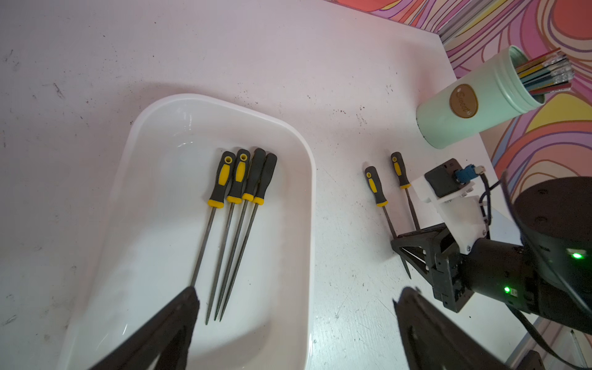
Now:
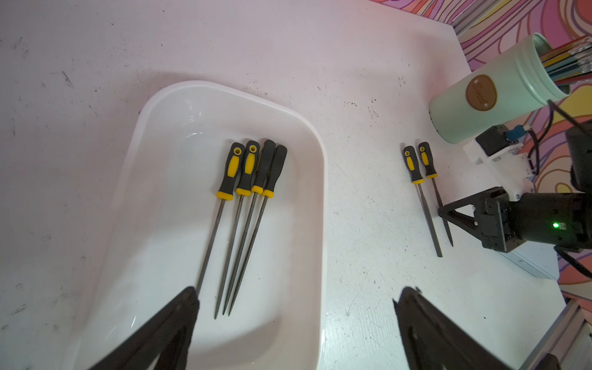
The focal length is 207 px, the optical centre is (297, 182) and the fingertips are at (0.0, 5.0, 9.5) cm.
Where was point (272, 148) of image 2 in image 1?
[262, 156]
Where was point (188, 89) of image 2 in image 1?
[179, 101]
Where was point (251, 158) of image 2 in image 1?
[241, 166]
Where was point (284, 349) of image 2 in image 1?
[274, 352]
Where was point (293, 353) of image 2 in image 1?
[283, 356]
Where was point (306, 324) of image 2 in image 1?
[294, 328]
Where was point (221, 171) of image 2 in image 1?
[213, 179]
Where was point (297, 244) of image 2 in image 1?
[286, 249]
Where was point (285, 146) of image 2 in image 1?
[275, 154]
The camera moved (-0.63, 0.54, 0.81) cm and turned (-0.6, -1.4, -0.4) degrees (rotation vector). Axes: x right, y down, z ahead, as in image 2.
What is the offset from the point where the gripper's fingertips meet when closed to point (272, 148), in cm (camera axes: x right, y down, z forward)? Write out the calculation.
Match in image 1: (262, 156)
Lens distortion: small
With the camera's turn undone = (262, 156) rotated by (0.6, 1.4, 0.4) degrees = (267, 154)
Parallax in y = 154 - 148 = 6 px, too small to triangulate
Depth ≈ 24.3 cm
Right of the camera ≈ -2.9 cm
Down from the camera ≈ -3.7 cm
From the fingertips = (right, down, depth) - fingertips = (-2.9, -3.7, 24.3) - (0.0, 5.0, 9.5) = (-2.9, -8.7, 14.8) cm
Between the fingers? no
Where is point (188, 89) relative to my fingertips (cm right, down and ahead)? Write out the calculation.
Match in image 1: (179, 101)
Lens distortion: small
With the camera's turn undone = (179, 101) rotated by (0.6, 1.4, 0.4) degrees = (186, 99)
Parallax in y = 99 - 89 = 10 px
Pixels from centre = 99 - 182 = -83 px
Depth = (focal length · move down - pixels from centre · move ahead) / parallax = (207 · 0.54 - (-83) · 0.81) / 10 = (111.78 - (-67.23)) / 10 = 179.01 / 10 = 17.9 cm
Right of the camera ≈ -9.4 cm
Down from the camera ≈ -7.6 cm
From the fingertips = (right, down, depth) - fingertips = (-9.4, -7.6, 17.9) - (0.0, 5.0, 9.5) = (-9.4, -12.6, 8.4) cm
Between the fingers? no
